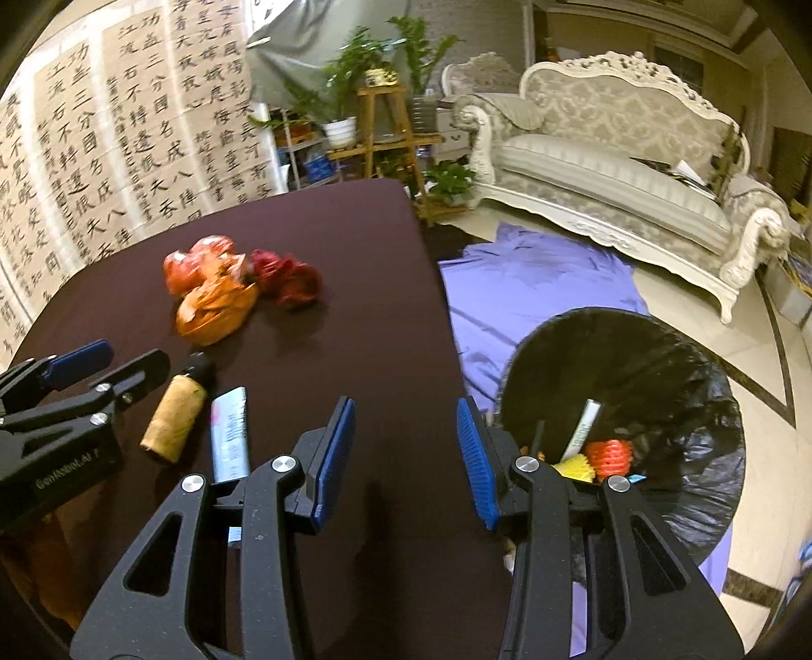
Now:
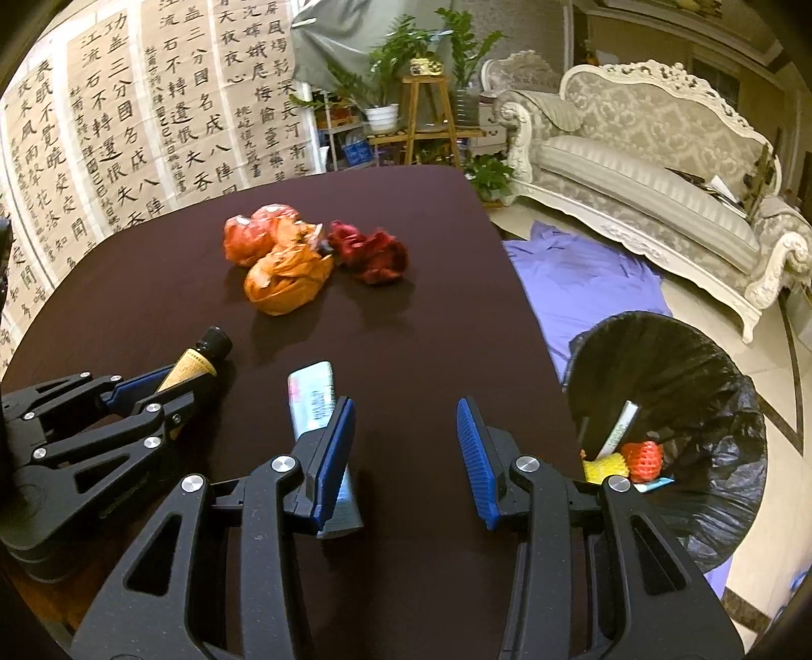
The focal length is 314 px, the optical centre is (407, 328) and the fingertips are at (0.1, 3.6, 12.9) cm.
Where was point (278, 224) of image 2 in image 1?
[204, 258]
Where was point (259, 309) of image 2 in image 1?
[192, 340]
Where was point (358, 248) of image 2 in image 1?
[269, 276]
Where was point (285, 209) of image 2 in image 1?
[221, 240]
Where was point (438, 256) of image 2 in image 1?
[357, 276]
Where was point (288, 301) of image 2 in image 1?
[214, 332]
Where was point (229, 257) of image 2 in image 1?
[172, 291]
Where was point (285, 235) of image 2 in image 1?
[210, 269]
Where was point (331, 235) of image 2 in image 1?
[254, 265]
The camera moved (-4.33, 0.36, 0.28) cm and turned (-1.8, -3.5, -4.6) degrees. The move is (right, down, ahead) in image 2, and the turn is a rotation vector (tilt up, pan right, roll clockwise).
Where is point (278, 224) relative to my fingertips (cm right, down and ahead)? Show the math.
Same point in image 1: (204, 258)
Lens distortion: too large to triangulate
Depth by eye ≈ 19.4 cm
Right of the camera ≈ -8.9 cm
Down from the camera ≈ -7.2 cm
From the fingertips = (right, down, depth) - fingertips = (-8.9, -7.2, 19.4) - (0.1, 3.6, 12.9) = (-9.0, -10.8, 6.5) cm
Between the fingers? no
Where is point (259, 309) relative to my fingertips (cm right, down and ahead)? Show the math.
Same point in image 1: (192, 340)
Lens distortion: too large to triangulate
Depth by eye ≈ 18.5 cm
Right of the camera ≈ -9.5 cm
Down from the camera ≈ -1.2 cm
From the fingertips = (right, down, depth) - fingertips = (-9.5, -1.2, 18.5) - (0.1, 3.6, 12.9) = (-9.6, -4.8, 5.6) cm
Between the fingers? no
